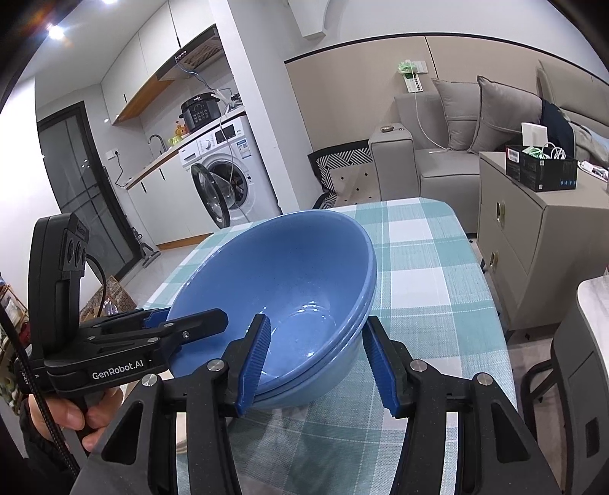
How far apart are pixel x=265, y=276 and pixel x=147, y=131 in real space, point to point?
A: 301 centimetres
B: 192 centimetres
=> A
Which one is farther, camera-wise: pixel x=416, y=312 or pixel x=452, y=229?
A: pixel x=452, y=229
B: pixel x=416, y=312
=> A
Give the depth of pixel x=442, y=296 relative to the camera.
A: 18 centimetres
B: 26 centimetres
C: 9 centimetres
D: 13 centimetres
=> B
